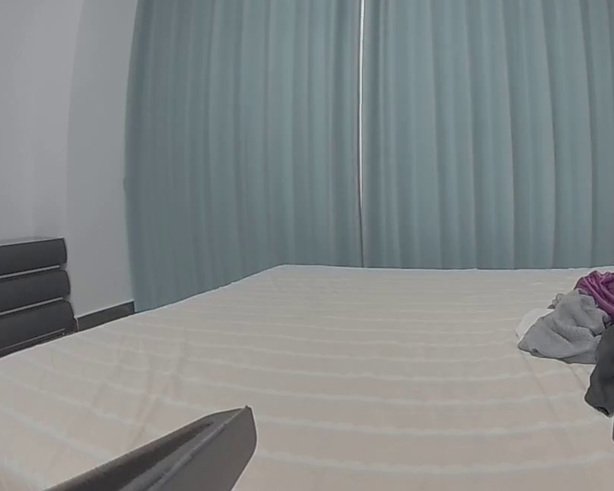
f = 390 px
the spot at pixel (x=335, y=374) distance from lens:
0.66m
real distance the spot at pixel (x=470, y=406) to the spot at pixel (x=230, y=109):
2.15m
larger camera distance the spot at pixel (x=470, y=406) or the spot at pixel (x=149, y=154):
The spot at pixel (x=149, y=154)
